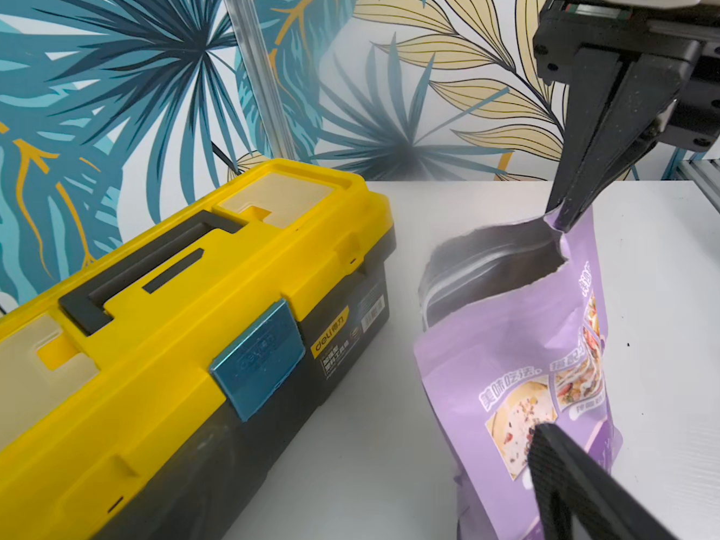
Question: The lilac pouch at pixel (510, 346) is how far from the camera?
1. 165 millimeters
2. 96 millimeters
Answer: 1

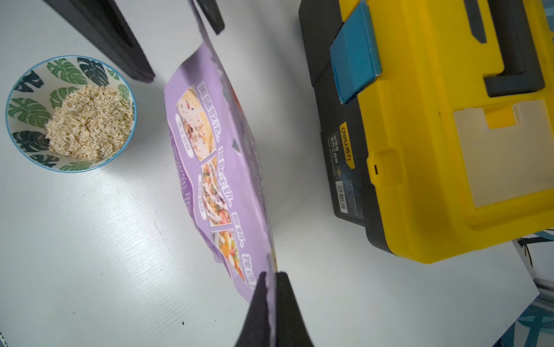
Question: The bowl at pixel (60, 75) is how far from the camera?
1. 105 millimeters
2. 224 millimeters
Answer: 2

